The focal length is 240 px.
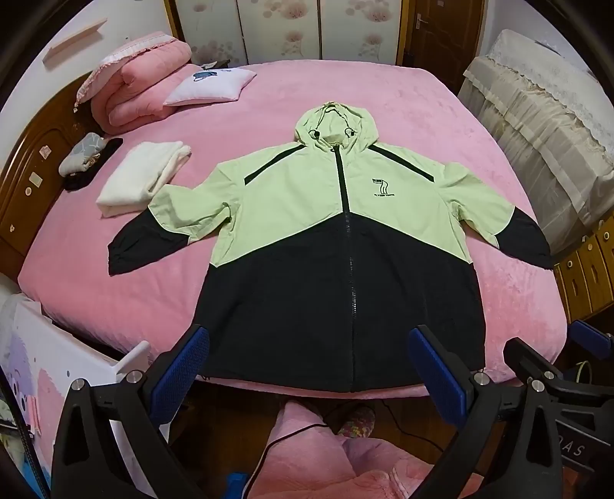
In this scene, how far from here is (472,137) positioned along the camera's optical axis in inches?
25.34

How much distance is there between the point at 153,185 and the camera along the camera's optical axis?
55.3cm

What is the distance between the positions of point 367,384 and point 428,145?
2.277ft

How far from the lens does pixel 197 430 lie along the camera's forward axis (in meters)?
0.773

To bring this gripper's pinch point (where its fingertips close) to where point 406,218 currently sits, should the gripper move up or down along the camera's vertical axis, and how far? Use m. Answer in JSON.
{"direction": "up", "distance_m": 0.125}

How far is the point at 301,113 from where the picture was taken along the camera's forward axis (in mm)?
752

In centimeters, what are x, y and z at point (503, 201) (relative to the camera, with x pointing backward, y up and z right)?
(-48.3, 16.6, 56.7)

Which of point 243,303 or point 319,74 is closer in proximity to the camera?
point 243,303

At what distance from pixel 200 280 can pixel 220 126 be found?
0.649 m

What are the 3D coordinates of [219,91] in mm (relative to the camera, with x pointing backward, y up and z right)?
(-851, 791, -403)

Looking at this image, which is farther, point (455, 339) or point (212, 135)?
point (212, 135)

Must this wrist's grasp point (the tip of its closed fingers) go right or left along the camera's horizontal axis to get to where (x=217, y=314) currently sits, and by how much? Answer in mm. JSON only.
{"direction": "left", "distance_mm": 157}

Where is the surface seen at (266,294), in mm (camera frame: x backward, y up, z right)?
(-417, -63, -69)

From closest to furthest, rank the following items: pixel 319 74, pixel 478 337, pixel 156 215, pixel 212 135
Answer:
pixel 478 337 → pixel 156 215 → pixel 212 135 → pixel 319 74

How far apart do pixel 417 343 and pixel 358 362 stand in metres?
0.284

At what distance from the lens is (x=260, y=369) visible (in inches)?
14.07

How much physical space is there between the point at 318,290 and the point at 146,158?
0.714 metres

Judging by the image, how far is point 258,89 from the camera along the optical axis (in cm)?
93.5

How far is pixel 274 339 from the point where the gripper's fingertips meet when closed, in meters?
0.271

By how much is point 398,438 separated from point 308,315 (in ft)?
2.425

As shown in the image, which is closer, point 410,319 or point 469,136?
point 410,319

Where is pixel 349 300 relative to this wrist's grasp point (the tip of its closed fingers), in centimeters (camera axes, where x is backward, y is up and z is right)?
(-27.1, -3.6, 7.7)

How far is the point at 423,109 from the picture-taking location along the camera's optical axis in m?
0.751

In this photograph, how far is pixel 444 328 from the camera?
0.366 m

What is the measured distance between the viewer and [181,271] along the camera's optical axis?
45.3 cm

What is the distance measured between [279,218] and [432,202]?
1.179ft

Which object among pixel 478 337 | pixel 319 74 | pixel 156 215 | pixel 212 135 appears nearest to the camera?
pixel 478 337
